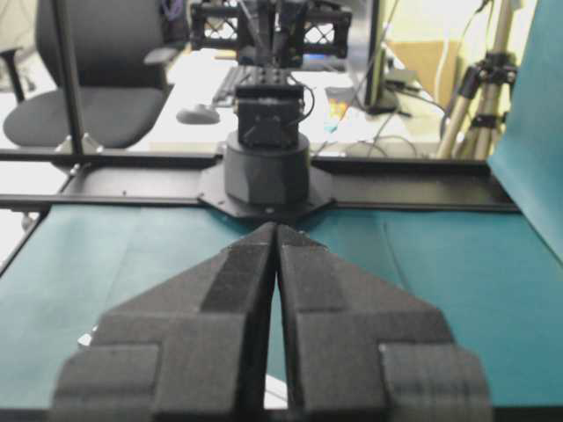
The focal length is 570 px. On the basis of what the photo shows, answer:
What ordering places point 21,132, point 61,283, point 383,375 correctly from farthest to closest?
point 21,132 > point 61,283 > point 383,375

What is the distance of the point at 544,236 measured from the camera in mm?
689

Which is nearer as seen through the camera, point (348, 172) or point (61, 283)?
point (61, 283)

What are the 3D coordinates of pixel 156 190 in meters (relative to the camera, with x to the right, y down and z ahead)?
(-0.168, -0.037, 0.760)

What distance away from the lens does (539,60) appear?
68.5cm

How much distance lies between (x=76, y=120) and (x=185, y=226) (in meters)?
0.261

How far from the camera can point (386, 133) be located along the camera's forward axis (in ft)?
4.014

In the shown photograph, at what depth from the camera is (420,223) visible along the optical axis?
71.3cm

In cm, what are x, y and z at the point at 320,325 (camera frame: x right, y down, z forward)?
(0.5, 1.5, 8.1)

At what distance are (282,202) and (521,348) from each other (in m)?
0.301

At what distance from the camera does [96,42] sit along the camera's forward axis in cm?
187.5

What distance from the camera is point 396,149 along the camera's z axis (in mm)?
1159

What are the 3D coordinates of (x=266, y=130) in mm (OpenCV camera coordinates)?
(-17, -96, 627)

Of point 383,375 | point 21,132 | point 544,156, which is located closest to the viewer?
point 383,375

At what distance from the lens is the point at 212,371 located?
0.072m

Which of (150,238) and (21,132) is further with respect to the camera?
(21,132)

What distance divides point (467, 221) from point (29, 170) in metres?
0.641

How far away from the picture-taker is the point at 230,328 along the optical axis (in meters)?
0.079

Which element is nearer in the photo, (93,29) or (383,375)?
(383,375)

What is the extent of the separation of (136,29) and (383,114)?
3.236 feet

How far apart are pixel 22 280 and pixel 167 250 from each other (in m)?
0.153

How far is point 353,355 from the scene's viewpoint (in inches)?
2.97

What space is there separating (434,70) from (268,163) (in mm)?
1712
